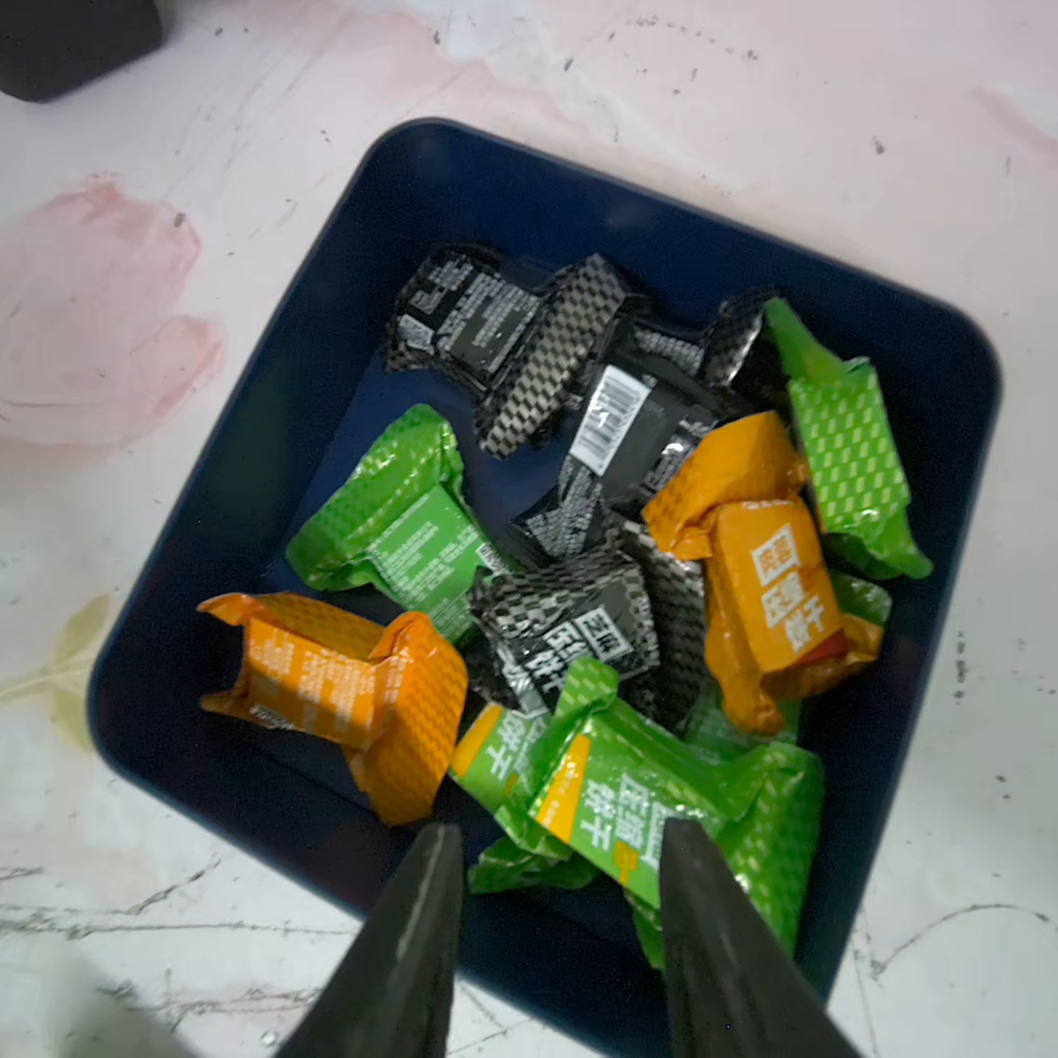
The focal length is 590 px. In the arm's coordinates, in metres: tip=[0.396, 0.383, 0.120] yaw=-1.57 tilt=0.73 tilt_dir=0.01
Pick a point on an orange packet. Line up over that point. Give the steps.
Orange packet: pixel (364, 685)
Going straight down, the gripper lands at: (557, 797)
Gap right in the picture ≈ -0.054 m
Gap up in the picture ≈ 0.025 m
Picture right, in the arm's axes = (cos(yaw), sin(yaw)) = (cos(-1.57), sin(-1.57)) = (0.001, -1.000)
Picture up, in the arm's axes = (-sin(yaw), cos(yaw)) = (1.000, 0.001)
Move = gap right × picture right + gap up × picture up = -0.054 × (0.001, -1.000) + 0.025 × (1.000, 0.001) = (0.025, 0.054) m
New position = tip + move = (0.396, 0.383) + (0.025, 0.054) = (0.421, 0.437) m
Distance to move = √(0.025² + 0.054²) = 0.060 m
Lined up before the move (within 0.02 m)? 0.060 ≥ 0.02, so no
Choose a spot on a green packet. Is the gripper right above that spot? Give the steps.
Green packet: pixel (864, 494)
Going straight down, the gripper lands at: (557, 797)
Gap right in the picture ≈ 0.079 m
Gap up in the picture ≈ 0.071 m
Picture right, in the arm's axes = (cos(yaw), sin(yaw)) = (cos(-1.57), sin(-1.57)) = (0.001, -1.000)
Picture up, in the arm's axes = (-sin(yaw), cos(yaw)) = (1.000, 0.001)
Move = gap right × picture right + gap up × picture up = 0.079 × (0.001, -1.000) + 0.071 × (1.000, 0.001) = (0.071, -0.079) m
New position = tip + move = (0.396, 0.383) + (0.071, -0.079) = (0.467, 0.304) m
Distance to move = √(0.071² + (-0.079)²) = 0.106 m
Lined up (within 0.02 m)? 0.106 ≥ 0.02, so no
